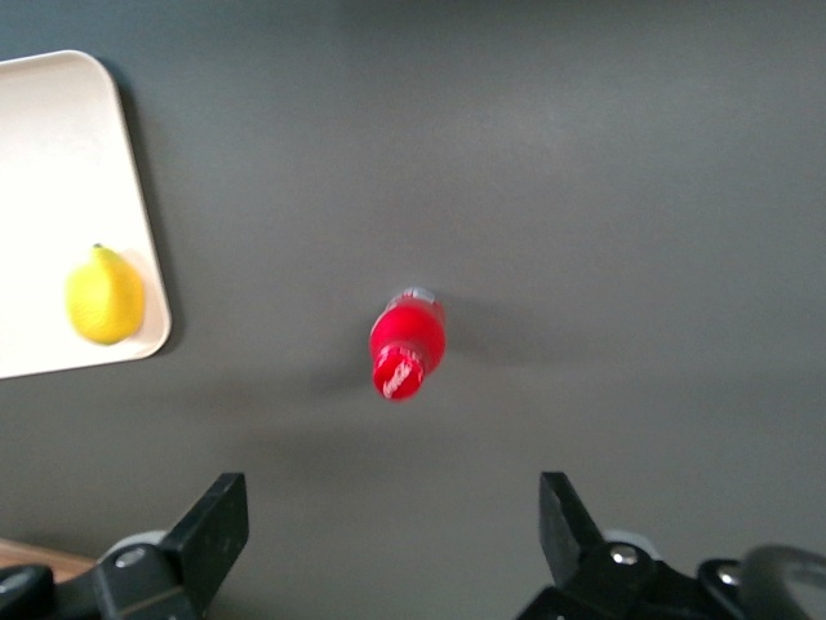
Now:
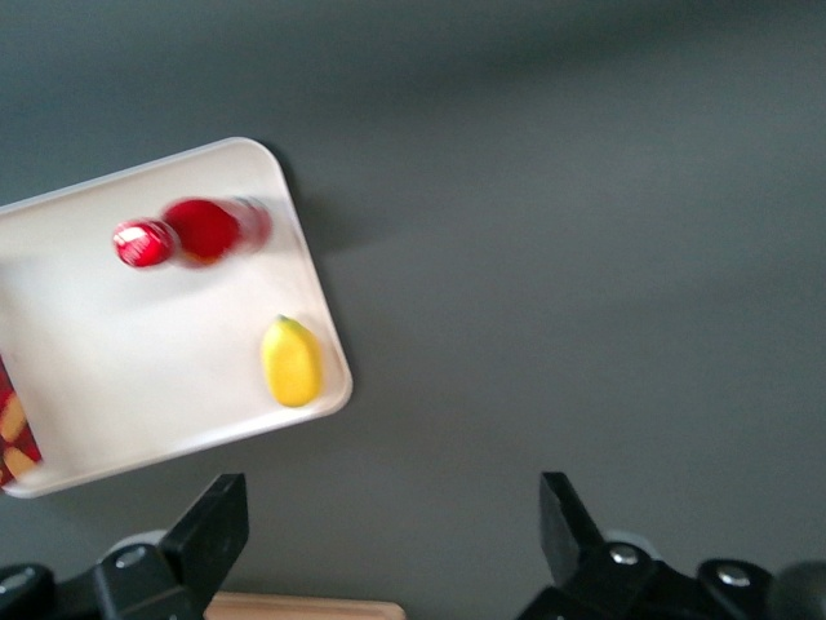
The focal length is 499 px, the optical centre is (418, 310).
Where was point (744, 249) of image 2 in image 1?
[612, 244]
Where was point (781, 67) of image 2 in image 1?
[663, 46]
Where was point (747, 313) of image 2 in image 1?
[613, 317]
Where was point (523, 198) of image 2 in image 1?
[368, 152]
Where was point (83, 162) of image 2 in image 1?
out of view
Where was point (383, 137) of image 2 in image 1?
[226, 69]
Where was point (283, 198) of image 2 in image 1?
[114, 121]
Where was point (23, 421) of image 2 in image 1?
out of view
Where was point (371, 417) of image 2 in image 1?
[185, 370]
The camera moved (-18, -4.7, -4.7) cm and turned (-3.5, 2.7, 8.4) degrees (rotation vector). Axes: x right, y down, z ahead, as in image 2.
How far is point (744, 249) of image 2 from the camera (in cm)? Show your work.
Match in image 1: (612, 244)
Lens distortion: small
Without the rotation = (612, 244) rotated by (3.5, -2.7, -8.4) degrees = (574, 188)
Disparity in x = 574 - 744 = -170 px
Pixels from centre = 574 - 418 = 156 px
Depth = (focal length * move right - pixels from centre * move ahead) / disparity = (499 * (-18) - 156 * (-4.7)) / (-170) = (-8982 - (-733.2)) / (-170) = -8248.8 / (-170) = 48.5 cm
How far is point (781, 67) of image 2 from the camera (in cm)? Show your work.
Match in image 1: (663, 46)
Lens distortion: small
Without the rotation = (663, 46) rotated by (3.5, -2.7, -8.4) degrees = (599, -21)
Disparity in x = 599 - 781 = -182 px
Pixels from centre = 599 - 418 = 181 px
Depth = (focal length * move right - pixels from centre * move ahead) / disparity = (499 * (-18) - 181 * (-4.7)) / (-182) = (-8982 - (-850.7)) / (-182) = -8131.3 / (-182) = 44.7 cm
